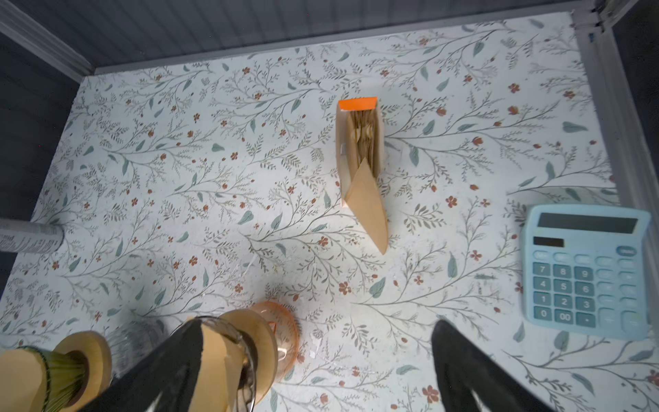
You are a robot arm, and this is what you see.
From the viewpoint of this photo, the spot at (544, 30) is 40 cm away.
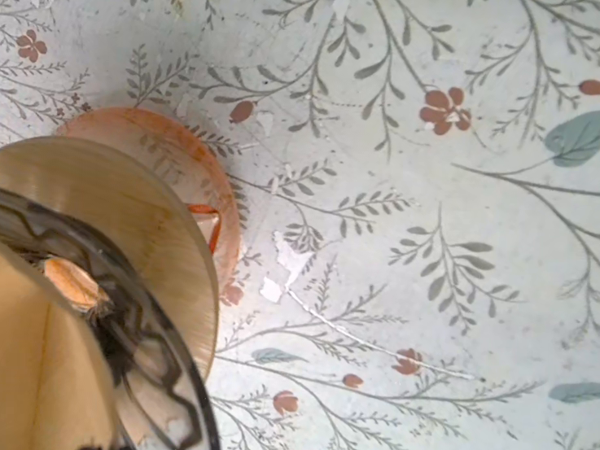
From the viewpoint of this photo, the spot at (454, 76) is 25 cm away.
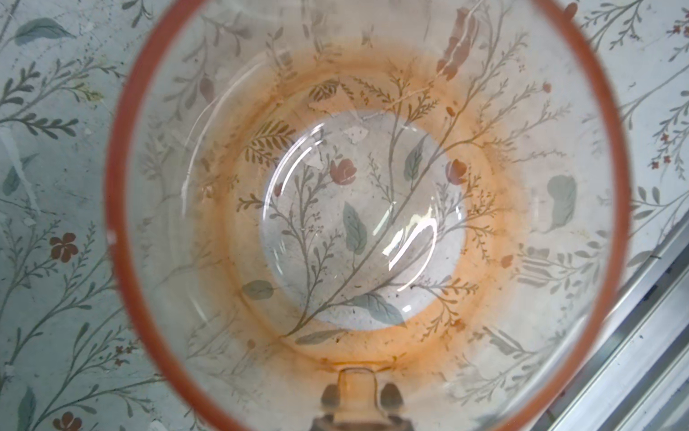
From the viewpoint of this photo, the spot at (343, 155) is 16 cm away.
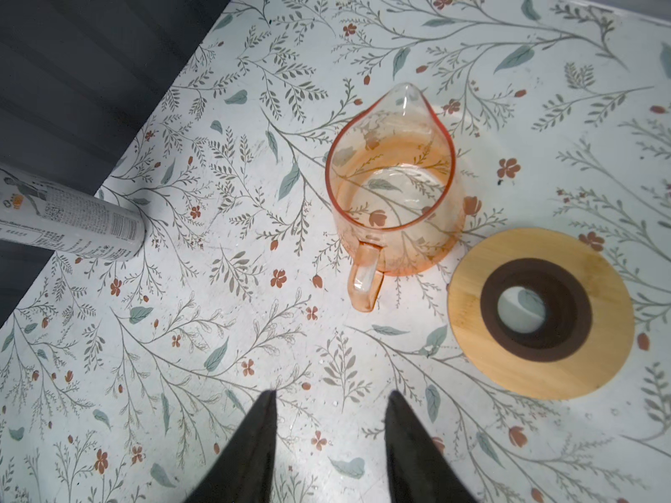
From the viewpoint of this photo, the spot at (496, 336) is 18 cm away.
